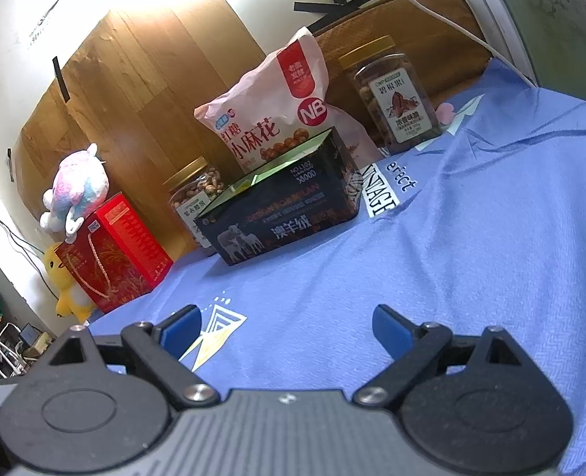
### Which is at less depth: the surface at x=337, y=27 or the box seen at x=289, y=206? Reply in plain English.
Of the surface at x=337, y=27 and the box seen at x=289, y=206, the camera is closer to the box seen at x=289, y=206.

### depth from camera for the surface at x=462, y=218
Reply in plain English.
The distance from the camera to the surface at x=462, y=218 is 19.6 centimeters.

### Is the surface at x=258, y=263 farther from the camera than the surface at x=392, y=328, or is it the other way around? Reply in plain English.
Of the surface at x=258, y=263 and the surface at x=392, y=328, the one with the larger depth is the surface at x=258, y=263.

### Say which is more distant from the camera: the surface at x=186, y=140 or the surface at x=326, y=157. Reply in plain English.
Between the surface at x=186, y=140 and the surface at x=326, y=157, the one lying at greater depth is the surface at x=186, y=140.

### I want to know how far the surface at x=426, y=209 is from the camera. Reply in plain English.
Relative to the camera, the surface at x=426, y=209 sits at a depth of 22.1 centimeters.

### What distance separates the box seen at x=289, y=206 from the surface at x=462, y=218? Reply in plain English.
The real-world distance between the box seen at x=289, y=206 and the surface at x=462, y=218 is approximately 18.7 centimeters.

